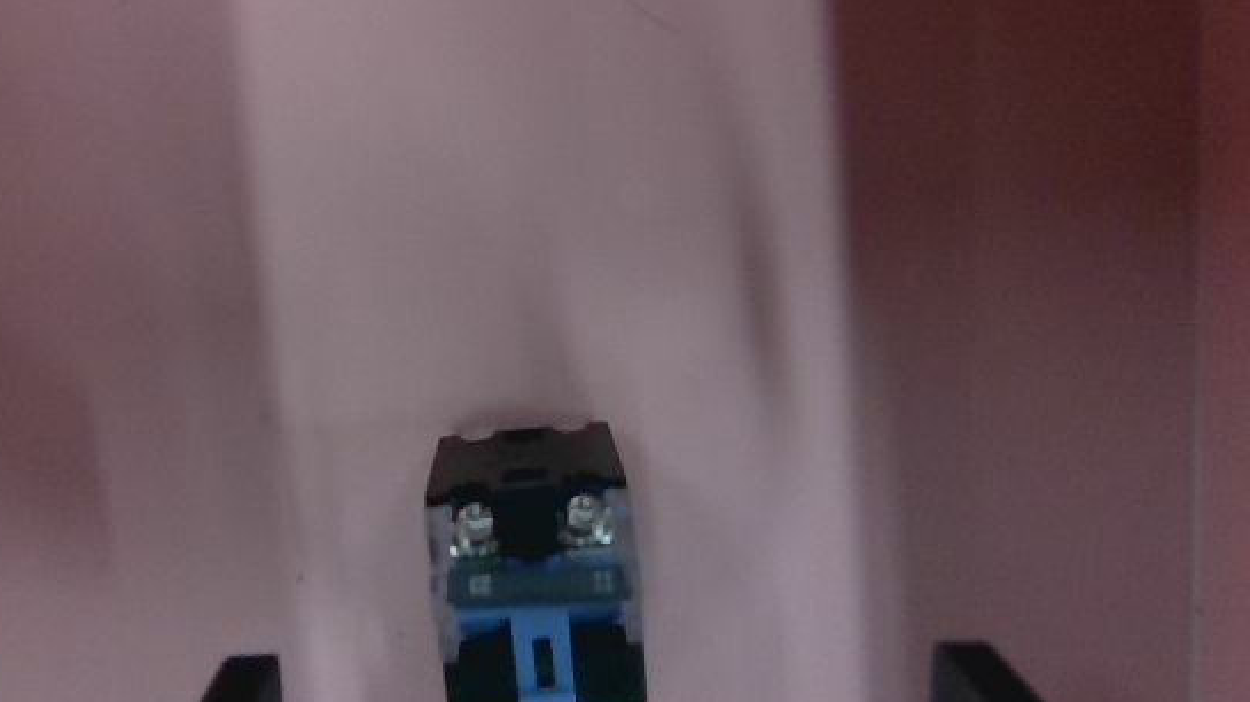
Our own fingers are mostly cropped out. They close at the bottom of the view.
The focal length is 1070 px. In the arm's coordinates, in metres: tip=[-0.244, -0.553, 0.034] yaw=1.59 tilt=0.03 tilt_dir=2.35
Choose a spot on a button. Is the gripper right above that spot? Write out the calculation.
Button: at (528, 620)
Where the gripper would land: (600, 674)
Gap right in the image: about -0.011 m
Gap up in the image: about 0.010 m
Image right, in the arm's axes = (cos(yaw), sin(yaw)) = (cos(1.59), sin(1.59)) = (-0.019, 1.000)
Image up, in the arm's axes = (-sin(yaw), cos(yaw)) = (-1.000, -0.019)
Move = gap right * image right + gap up * image up = -0.011 * (-0.019, 1.000) + 0.010 * (-1.000, -0.019) = (-0.010, -0.011) m
Target = tip + move = (-0.244, -0.553) + (-0.010, -0.011) = (-0.254, -0.564) m
Distance to move = sqrt((-0.010)^2 + (-0.011)^2) = 0.015 m
Lined up (within 0.02 m)? 0.015 < 0.02, so yes
